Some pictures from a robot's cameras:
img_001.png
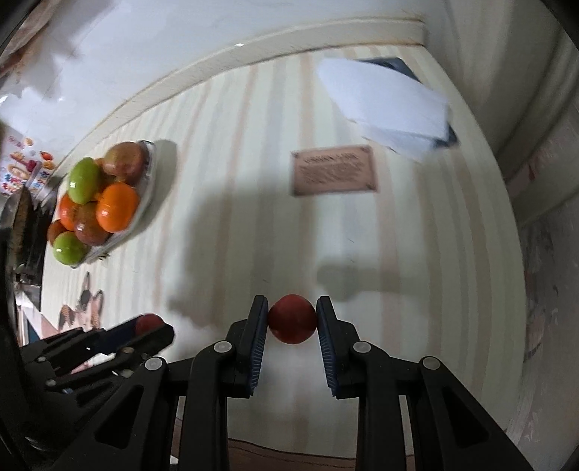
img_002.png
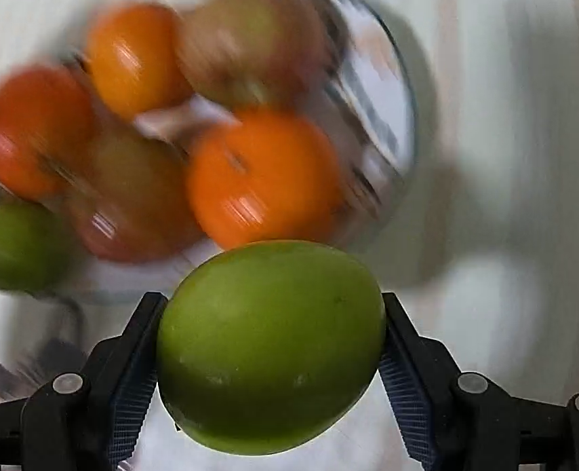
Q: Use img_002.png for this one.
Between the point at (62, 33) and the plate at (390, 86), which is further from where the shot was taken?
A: the point at (62, 33)
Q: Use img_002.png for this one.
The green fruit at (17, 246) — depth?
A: 17.9 centimeters
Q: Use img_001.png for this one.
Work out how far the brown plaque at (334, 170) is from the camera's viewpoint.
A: 19.2 centimeters
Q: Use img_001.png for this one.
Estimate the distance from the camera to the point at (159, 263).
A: 22.1 centimeters
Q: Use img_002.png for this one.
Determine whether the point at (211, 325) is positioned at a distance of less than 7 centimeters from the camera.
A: no
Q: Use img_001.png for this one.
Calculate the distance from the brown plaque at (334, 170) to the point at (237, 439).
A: 25.8 centimeters
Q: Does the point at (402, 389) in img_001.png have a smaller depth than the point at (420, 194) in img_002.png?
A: yes
